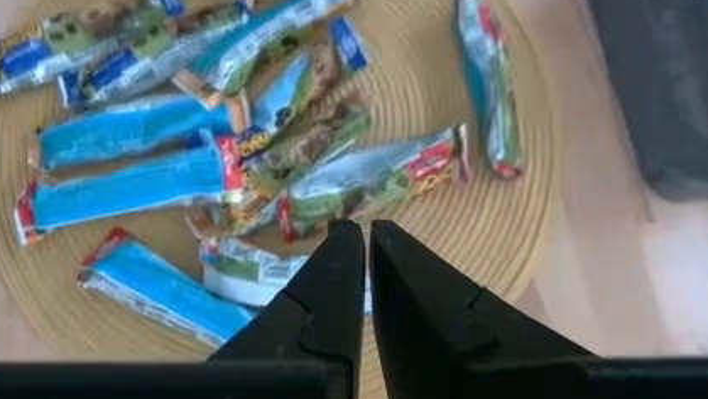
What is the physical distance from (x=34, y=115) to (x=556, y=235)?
33.4 centimetres

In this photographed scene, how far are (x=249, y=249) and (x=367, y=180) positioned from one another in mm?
78

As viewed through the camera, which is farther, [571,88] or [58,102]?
[571,88]

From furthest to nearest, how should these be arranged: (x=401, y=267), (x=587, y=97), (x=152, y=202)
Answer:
(x=587, y=97) > (x=152, y=202) > (x=401, y=267)

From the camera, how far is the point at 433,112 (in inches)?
14.15

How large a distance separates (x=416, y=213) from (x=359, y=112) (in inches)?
2.85

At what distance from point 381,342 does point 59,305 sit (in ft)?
0.90

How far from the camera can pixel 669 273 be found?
1.172ft

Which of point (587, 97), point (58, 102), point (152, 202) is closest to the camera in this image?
point (152, 202)

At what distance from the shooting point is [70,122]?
31.3 centimetres

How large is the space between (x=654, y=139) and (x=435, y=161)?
142 mm

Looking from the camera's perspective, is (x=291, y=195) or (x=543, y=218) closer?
(x=291, y=195)

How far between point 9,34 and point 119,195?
14.9 cm

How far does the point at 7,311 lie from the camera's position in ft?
1.00

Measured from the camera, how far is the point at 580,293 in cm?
34.8

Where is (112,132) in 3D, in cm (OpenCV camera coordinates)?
(-14.2, -3.9, 31.3)

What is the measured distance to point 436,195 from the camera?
34.8 centimetres

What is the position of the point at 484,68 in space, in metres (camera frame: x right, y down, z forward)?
(0.081, -0.082, 0.343)

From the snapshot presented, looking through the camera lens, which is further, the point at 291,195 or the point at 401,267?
the point at 291,195

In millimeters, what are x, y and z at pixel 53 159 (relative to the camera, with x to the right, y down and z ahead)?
(-173, -23, 307)

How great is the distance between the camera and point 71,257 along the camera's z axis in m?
0.31

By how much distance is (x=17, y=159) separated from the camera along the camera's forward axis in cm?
32.1

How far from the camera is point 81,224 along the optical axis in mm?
318
